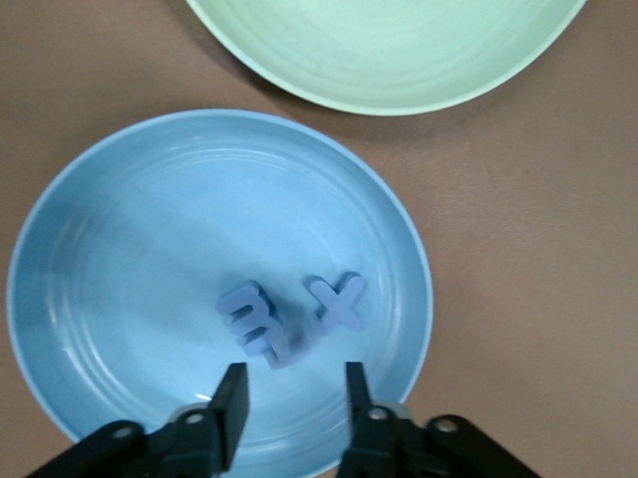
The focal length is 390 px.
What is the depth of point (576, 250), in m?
0.226
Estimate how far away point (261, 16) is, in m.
0.177
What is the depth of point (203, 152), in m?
0.188
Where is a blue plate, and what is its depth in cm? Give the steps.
Position in the image: (121, 229)
Endpoints: (17, 240), (428, 340)
Span in pixels = sqrt((428 - 17)**2 + (340 - 240)**2) = 423 px
Physical span ~ 20.4 cm
Depth = focal length * physical span / span in pixels = 390 * 20.4 / 423 = 18.8 cm
